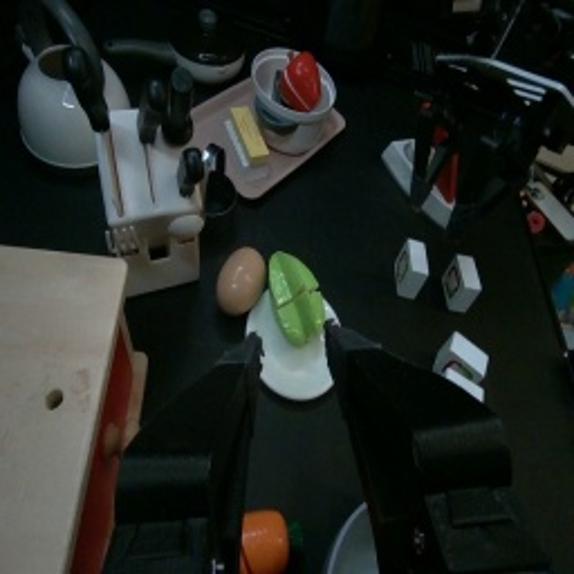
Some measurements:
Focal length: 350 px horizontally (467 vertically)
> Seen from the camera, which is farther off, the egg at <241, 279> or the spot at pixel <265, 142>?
The spot at pixel <265, 142>
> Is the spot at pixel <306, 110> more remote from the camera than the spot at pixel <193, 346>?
Yes
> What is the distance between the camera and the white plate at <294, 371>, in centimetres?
Around 33.3cm
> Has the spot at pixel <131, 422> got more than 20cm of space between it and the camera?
Yes
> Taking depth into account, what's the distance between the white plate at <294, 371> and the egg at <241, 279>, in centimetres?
Around 8.3cm
